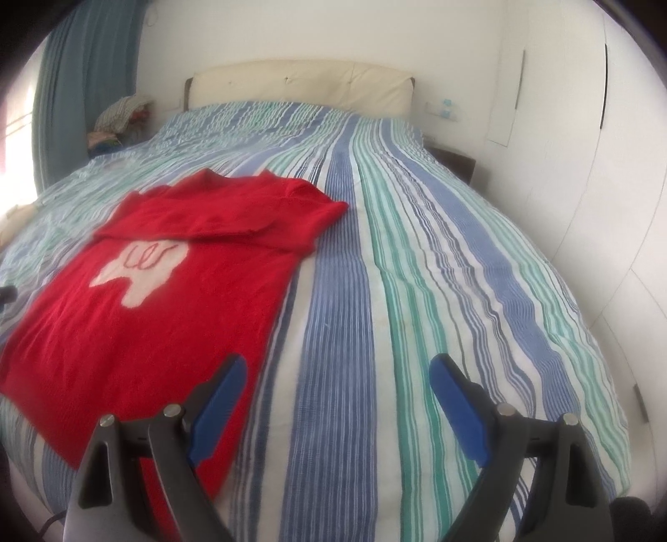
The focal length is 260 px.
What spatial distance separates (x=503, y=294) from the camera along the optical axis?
243 millimetres

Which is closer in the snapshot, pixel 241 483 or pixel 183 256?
pixel 241 483

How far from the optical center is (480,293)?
0.799 feet

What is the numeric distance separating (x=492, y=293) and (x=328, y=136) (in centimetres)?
106.9

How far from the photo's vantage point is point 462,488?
0.341 ft

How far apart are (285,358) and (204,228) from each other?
200mm

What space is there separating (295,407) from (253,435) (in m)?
0.032

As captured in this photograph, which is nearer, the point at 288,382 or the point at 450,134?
the point at 288,382

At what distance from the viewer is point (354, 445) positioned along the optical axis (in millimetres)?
130

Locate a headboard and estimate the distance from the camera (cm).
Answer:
(300, 88), 126.5 cm

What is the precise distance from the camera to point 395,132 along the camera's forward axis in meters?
1.164

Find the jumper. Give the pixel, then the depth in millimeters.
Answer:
(166, 292), 197 millimeters

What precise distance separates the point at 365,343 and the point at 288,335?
0.057 meters

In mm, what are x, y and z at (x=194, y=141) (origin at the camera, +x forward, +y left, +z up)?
(914, 658, 664)

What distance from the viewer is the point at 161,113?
1456 mm

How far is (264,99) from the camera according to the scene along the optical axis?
1301mm

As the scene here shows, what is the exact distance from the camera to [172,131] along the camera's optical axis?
3.863 feet

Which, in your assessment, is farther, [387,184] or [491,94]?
[491,94]

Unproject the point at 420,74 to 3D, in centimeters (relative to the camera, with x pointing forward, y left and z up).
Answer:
(125.5, -58.1, 147.1)
